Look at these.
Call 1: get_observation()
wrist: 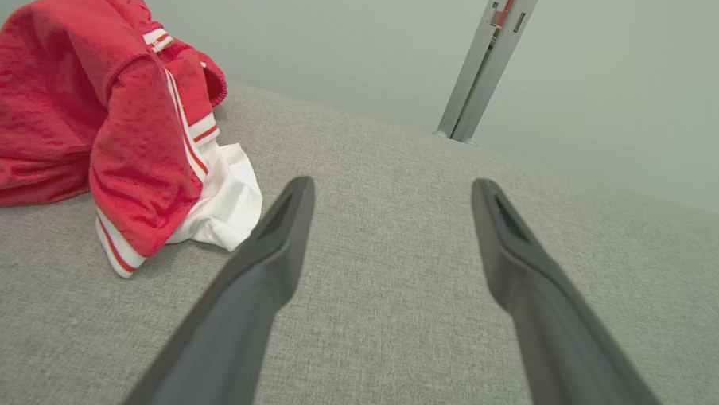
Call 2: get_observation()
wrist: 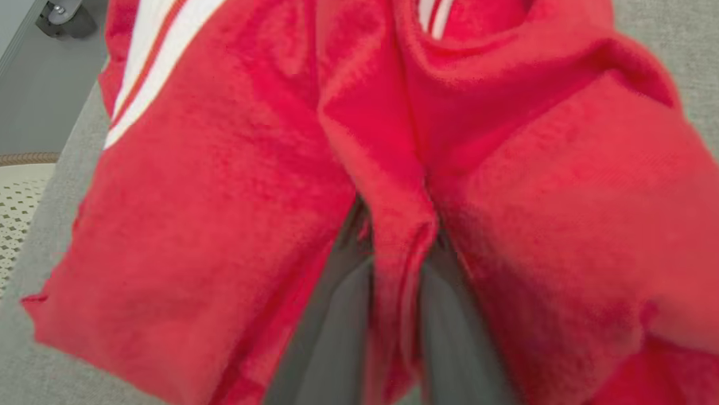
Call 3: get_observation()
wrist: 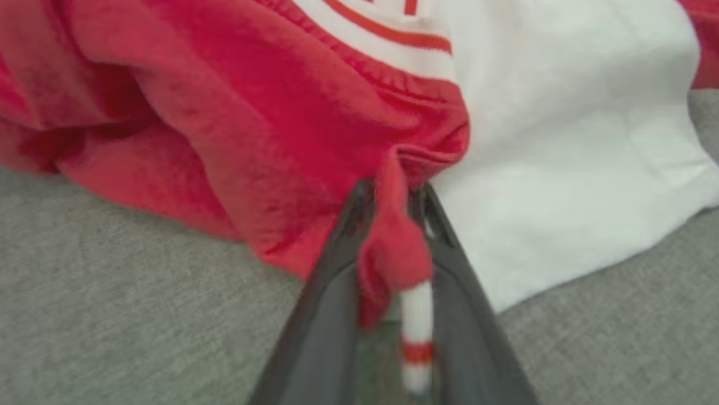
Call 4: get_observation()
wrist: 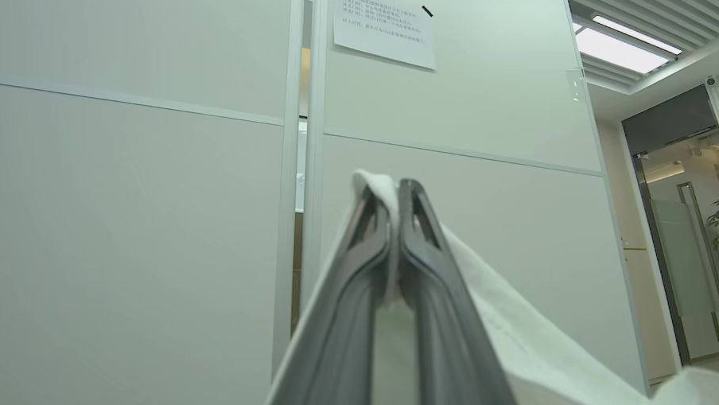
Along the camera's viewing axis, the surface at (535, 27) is 1256mm out.
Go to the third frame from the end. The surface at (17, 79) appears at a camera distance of 629mm.
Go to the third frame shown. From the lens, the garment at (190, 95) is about 88mm away.
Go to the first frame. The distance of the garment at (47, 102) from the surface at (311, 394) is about 219mm.
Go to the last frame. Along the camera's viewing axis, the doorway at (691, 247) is 3216mm out.
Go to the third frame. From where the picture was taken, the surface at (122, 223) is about 106mm away.
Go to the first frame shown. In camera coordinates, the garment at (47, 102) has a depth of 223mm.
